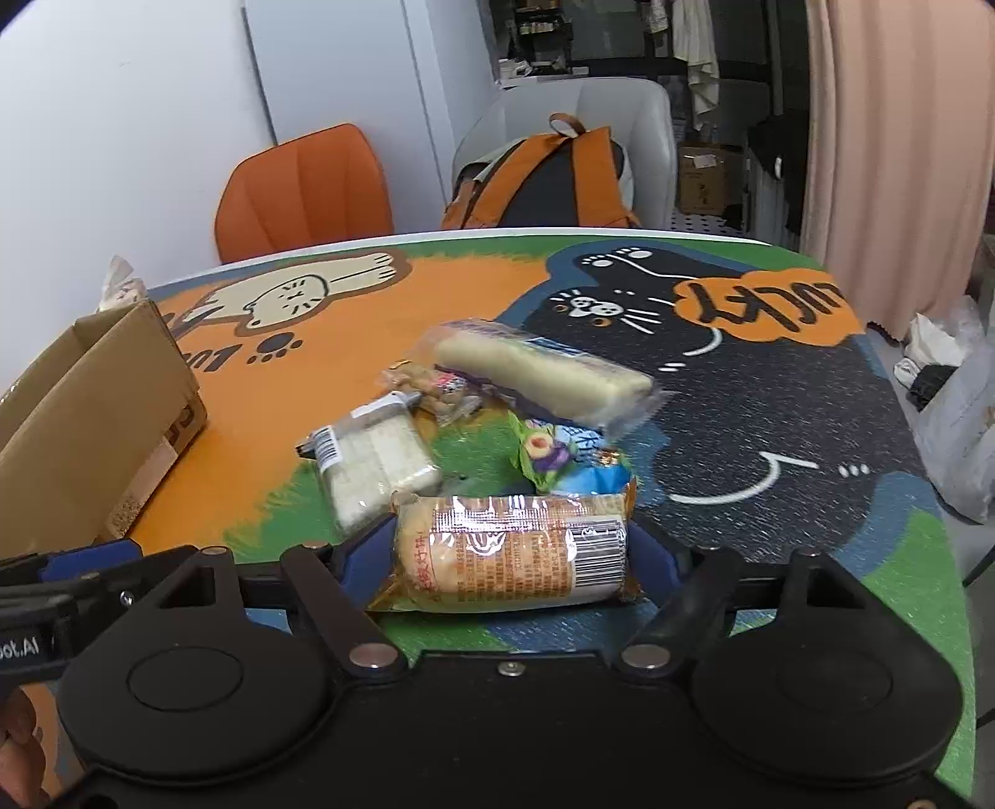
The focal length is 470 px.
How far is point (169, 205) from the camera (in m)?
0.809
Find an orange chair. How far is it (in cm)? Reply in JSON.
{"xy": [306, 187], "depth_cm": 100.6}
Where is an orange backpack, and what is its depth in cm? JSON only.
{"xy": [546, 180], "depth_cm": 69.8}
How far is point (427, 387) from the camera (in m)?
0.247
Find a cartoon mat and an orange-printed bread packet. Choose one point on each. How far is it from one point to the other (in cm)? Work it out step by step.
Cartoon mat: at (776, 437), depth ~ 20.5 cm
Orange-printed bread packet: at (510, 551), depth ~ 12.5 cm
Difference in the image plane ~ 13.5 cm
Depth difference = 20.5 - 12.5 = 8.0 cm
Total distance = sqrt(difference in the image plane**2 + depth difference**2) = sqrt(13.5**2 + 8.0**2) = 15.7 cm
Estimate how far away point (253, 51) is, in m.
0.876
